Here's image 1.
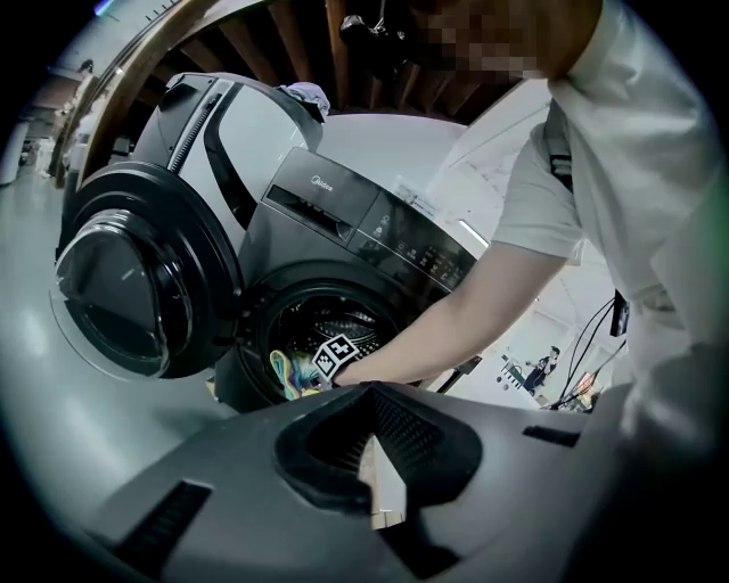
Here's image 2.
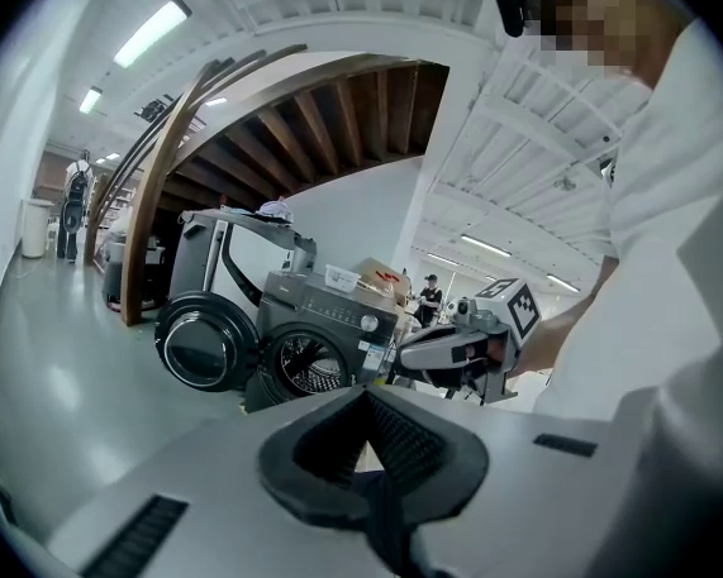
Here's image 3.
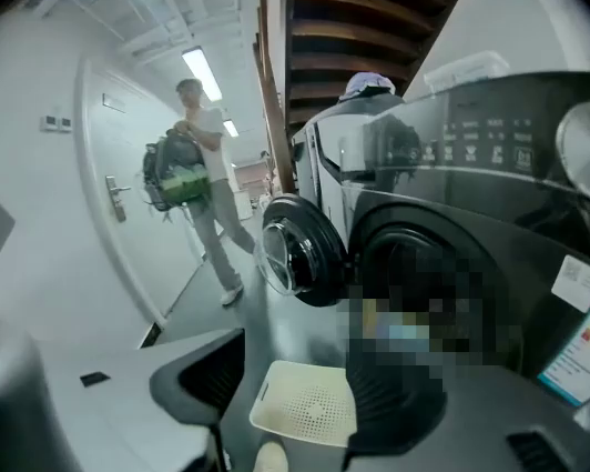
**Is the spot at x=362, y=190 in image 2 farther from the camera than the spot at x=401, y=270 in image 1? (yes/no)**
yes

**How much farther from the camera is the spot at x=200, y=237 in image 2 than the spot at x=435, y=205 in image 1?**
445 mm

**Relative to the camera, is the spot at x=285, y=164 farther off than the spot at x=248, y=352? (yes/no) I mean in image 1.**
no

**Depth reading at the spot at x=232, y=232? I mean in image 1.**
~446 mm

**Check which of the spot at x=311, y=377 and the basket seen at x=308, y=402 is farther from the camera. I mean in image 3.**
the spot at x=311, y=377

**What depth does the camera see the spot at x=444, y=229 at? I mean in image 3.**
~175 mm

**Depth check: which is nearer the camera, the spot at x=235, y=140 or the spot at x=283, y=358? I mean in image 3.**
the spot at x=283, y=358

